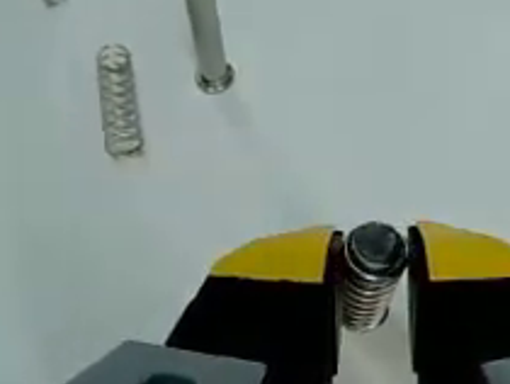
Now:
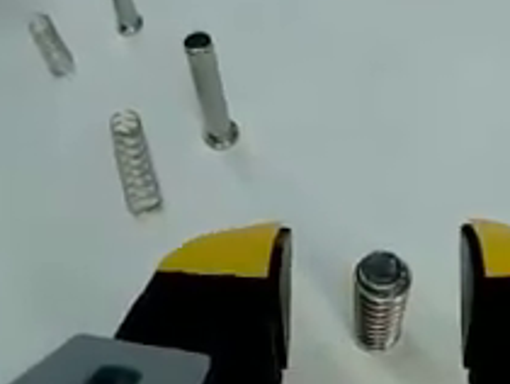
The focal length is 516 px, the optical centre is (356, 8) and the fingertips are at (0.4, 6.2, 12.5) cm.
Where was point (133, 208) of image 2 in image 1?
[111, 149]
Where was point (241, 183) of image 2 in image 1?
[232, 130]
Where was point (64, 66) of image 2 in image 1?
out of view
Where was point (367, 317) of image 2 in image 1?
[353, 294]
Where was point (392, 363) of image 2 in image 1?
[376, 344]
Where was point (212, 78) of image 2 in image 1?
[209, 16]
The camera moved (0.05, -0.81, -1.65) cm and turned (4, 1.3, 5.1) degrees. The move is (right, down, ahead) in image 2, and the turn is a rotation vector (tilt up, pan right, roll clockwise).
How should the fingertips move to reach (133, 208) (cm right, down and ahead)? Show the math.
In image 1: (111, 149)
Lens distortion: too large to triangulate
Depth: about 19.4 cm
Right of the camera: about -9.5 cm
Down from the camera: about 8.6 cm
Offset = (right, down, depth) - fingertips = (-9.5, 8.6, 19.4) - (0.4, 6.2, 12.5) = (-9.9, 2.4, 6.9) cm
If I closed now, would that point be between the fingertips? no
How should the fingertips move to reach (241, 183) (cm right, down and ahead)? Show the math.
In image 1: (232, 130)
Lens distortion: too large to triangulate
Depth: about 20.9 cm
Right of the camera: about -4.9 cm
Down from the camera: about 7.5 cm
Offset = (right, down, depth) - fingertips = (-4.9, 7.5, 20.9) - (0.4, 6.2, 12.5) = (-5.3, 1.3, 8.4) cm
If I closed now, would that point be between the fingertips? no
